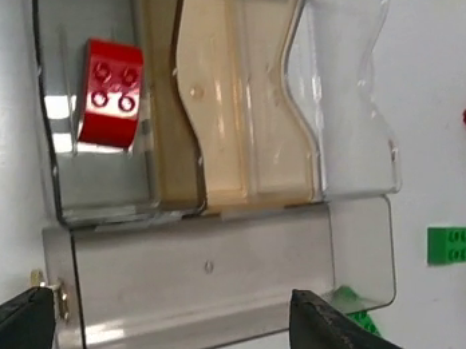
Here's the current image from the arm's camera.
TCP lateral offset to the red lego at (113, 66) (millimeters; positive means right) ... -40
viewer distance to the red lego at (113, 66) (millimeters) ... 305
